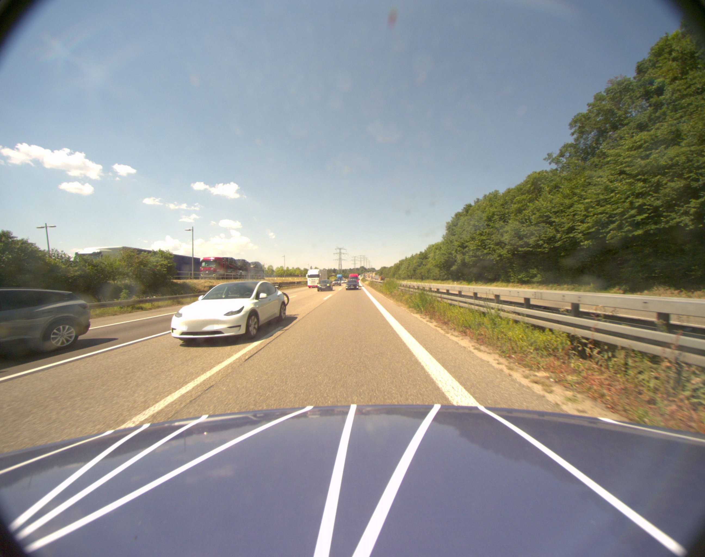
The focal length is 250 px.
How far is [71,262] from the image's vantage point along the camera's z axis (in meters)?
15.4

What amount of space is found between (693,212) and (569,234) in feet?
33.0

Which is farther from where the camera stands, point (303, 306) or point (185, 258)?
point (185, 258)

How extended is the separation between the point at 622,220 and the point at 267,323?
29.5 m

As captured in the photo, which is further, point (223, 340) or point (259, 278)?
point (259, 278)

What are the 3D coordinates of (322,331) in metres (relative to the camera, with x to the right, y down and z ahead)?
(-1.02, 1.62, 8.05)

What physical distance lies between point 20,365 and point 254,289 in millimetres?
5177

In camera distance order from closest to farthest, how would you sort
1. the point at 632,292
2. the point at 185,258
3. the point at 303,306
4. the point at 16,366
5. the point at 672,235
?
the point at 16,366 → the point at 303,306 → the point at 672,235 → the point at 632,292 → the point at 185,258

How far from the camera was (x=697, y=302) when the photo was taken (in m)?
17.8

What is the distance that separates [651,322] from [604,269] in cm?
3204

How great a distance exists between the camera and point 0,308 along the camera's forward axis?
17.5 feet

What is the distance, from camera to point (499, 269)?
45145mm

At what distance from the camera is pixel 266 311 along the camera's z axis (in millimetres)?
7908

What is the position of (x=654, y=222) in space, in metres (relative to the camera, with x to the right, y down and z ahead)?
(24.10, -4.74, 19.88)

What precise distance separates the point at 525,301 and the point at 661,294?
2589 centimetres

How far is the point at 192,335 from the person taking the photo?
19.6 ft

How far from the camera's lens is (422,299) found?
1049 cm

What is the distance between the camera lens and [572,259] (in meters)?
29.2

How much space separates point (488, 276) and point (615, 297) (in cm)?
2605

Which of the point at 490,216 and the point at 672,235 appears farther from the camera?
the point at 490,216

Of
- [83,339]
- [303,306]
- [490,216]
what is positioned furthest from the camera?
[490,216]

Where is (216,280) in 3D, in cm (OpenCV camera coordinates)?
(-1782, -6, 3213)

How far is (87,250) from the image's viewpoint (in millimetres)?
24561
